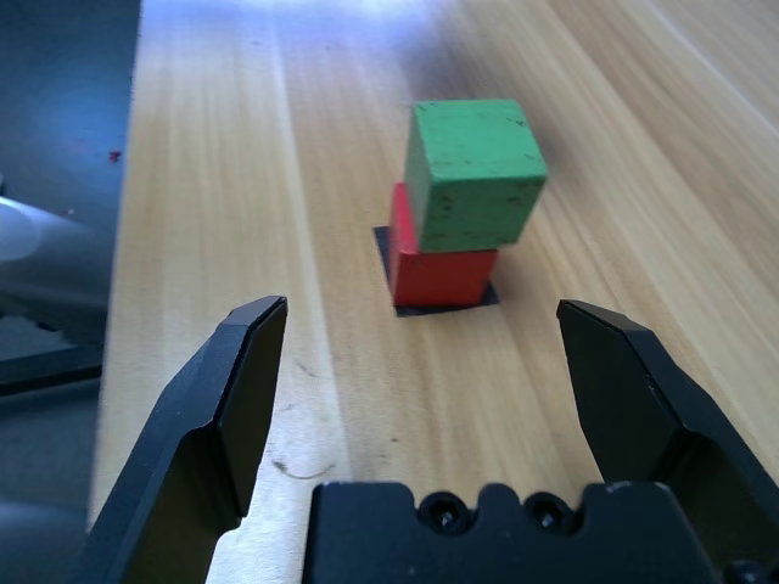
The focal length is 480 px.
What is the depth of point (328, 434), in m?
0.178
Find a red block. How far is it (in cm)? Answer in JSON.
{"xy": [422, 279], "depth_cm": 19.3}
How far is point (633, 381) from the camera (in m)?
0.094
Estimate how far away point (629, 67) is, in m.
0.329
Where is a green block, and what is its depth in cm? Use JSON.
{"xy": [475, 163], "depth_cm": 15.3}
